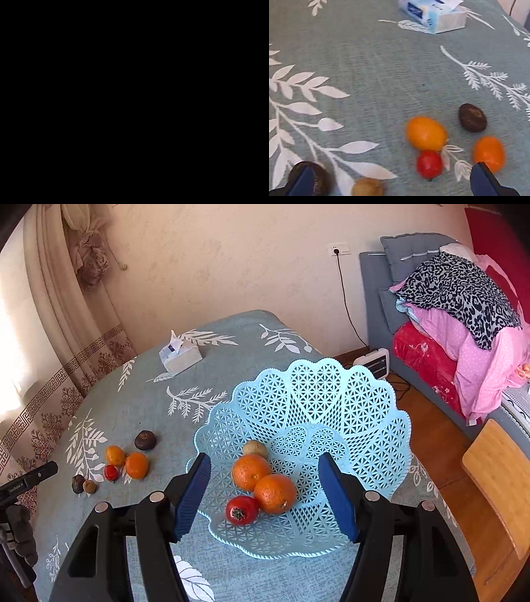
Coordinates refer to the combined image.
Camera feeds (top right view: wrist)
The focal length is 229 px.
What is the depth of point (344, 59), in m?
0.334
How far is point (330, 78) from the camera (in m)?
0.303
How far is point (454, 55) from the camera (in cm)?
38.1
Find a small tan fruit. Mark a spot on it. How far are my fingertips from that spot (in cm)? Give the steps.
Where the fingertips would meet: pixel (391, 163), depth ≈ 13.1 cm
Small tan fruit: pixel (367, 191), depth ≈ 19.0 cm
Forward = object depth - fingertip depth = 19.0 - 13.1 = 5.9 cm
Right of the fingertips ≈ -2.1 cm
Down from the fingertips ≈ 4.2 cm
Distance = √(forward² + right² + down²) = √(5.9² + (-2.1)² + 4.2²) = 7.5 cm
